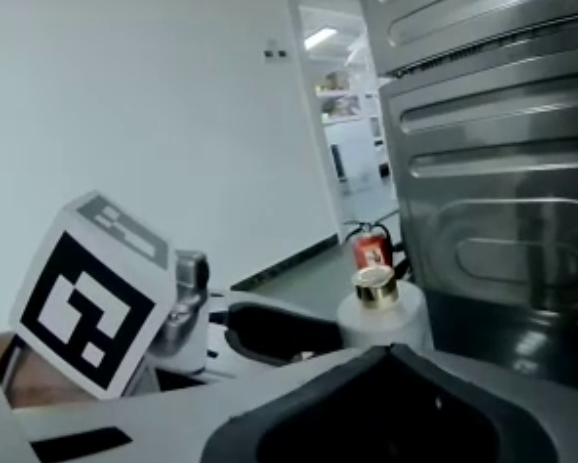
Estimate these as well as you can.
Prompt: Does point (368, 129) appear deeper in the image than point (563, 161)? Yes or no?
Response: Yes.

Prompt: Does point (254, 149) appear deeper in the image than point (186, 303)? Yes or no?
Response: Yes.

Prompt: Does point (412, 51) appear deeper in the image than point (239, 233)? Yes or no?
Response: No.

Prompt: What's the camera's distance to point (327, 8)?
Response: 2.05m.

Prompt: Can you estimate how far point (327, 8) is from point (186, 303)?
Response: 2.66m.

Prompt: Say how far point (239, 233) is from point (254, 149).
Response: 0.54m.

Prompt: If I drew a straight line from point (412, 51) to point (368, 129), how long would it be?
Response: 4.32m.

